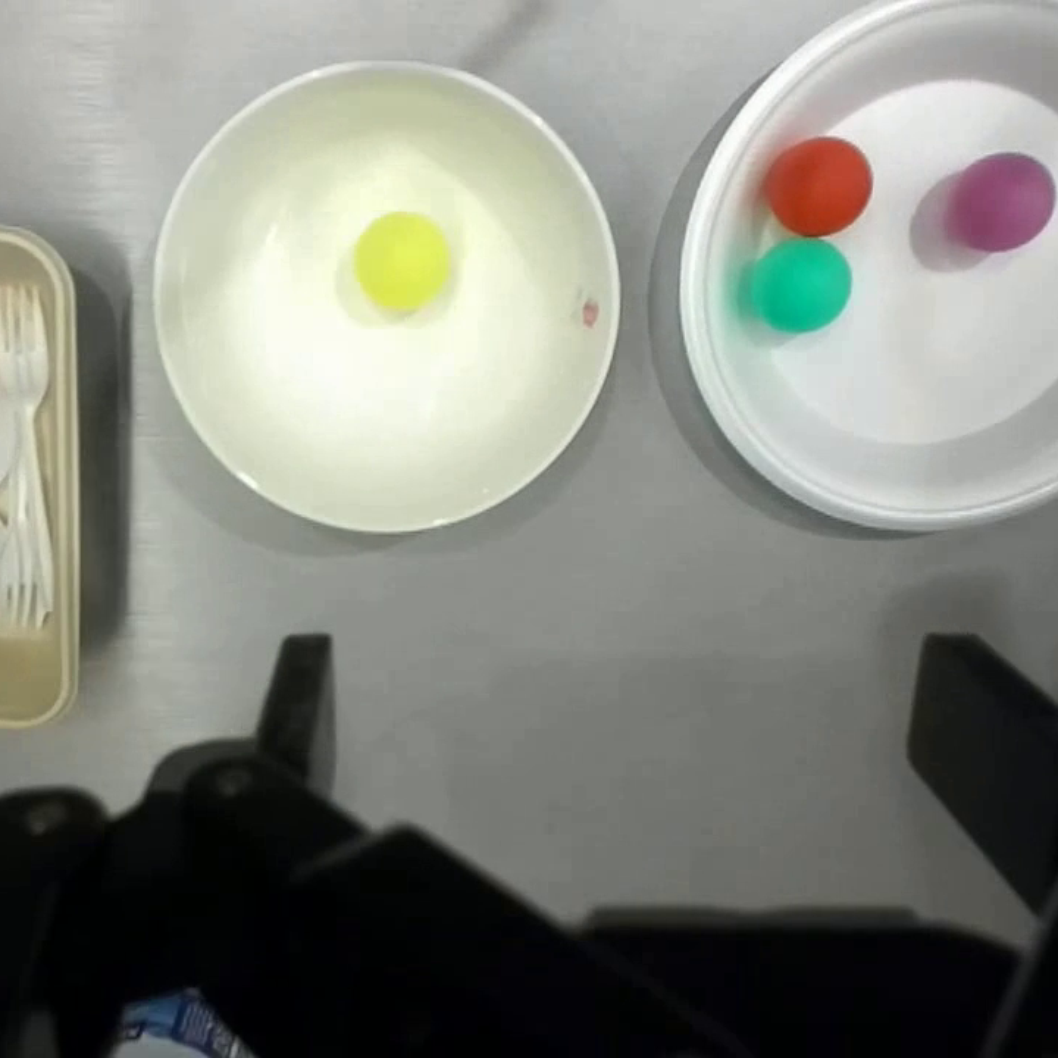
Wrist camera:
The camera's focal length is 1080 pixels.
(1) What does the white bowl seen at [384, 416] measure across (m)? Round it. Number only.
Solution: 0.18
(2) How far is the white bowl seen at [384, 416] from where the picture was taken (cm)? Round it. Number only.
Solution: 48
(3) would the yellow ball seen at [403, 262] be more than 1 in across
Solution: Yep.
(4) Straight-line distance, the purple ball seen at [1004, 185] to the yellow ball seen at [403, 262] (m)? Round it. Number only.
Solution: 0.25
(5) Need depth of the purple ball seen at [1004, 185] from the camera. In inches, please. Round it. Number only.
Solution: 17
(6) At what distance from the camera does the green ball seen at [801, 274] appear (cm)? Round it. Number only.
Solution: 45
